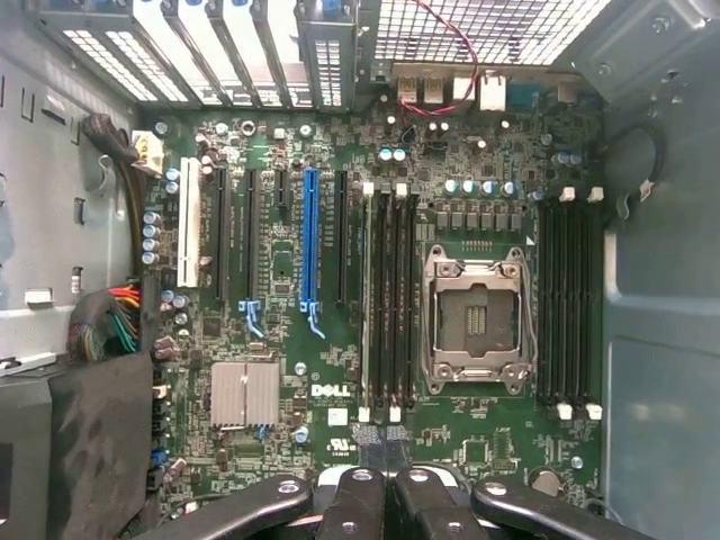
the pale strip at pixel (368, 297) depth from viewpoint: 303 mm
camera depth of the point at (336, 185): 301 mm
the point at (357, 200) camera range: 309 mm
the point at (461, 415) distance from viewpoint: 308 mm
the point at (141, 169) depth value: 291 mm
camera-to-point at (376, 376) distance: 303 mm
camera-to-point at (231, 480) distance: 302 mm
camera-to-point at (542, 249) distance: 310 mm
